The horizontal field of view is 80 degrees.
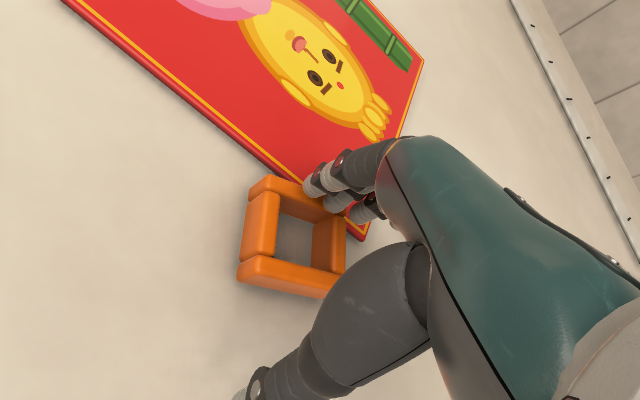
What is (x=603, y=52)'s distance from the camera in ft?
4.595

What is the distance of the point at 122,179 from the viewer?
19.6 cm

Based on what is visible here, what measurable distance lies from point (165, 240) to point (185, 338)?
50 mm

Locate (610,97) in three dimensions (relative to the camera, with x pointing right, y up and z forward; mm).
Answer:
(1062, 375, 1406)

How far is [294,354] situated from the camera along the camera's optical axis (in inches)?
5.09

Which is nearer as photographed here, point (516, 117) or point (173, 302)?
point (173, 302)

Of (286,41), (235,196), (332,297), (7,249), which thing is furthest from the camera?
(286,41)

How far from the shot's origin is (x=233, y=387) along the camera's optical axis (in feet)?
0.635

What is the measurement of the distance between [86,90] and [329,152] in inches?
6.15

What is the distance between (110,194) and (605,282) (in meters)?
0.197

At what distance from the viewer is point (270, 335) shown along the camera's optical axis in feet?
0.705

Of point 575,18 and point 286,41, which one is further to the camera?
point 575,18

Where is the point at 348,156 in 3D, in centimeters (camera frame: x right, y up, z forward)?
(1.3, 2.0, 17.8)

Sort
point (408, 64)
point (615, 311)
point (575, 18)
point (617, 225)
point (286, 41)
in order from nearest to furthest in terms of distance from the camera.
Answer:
point (615, 311) < point (286, 41) < point (408, 64) < point (617, 225) < point (575, 18)

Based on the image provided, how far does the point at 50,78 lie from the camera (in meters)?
0.192

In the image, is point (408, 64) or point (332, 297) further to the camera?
point (408, 64)

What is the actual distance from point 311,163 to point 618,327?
22.1 cm

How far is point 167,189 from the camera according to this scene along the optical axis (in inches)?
8.21

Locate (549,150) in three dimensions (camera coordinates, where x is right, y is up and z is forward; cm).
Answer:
(35.4, 7.6, 59.3)

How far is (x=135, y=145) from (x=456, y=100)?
1.229 feet

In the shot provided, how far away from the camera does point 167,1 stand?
0.245m

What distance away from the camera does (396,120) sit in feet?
1.166

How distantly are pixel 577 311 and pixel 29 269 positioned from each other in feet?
0.628
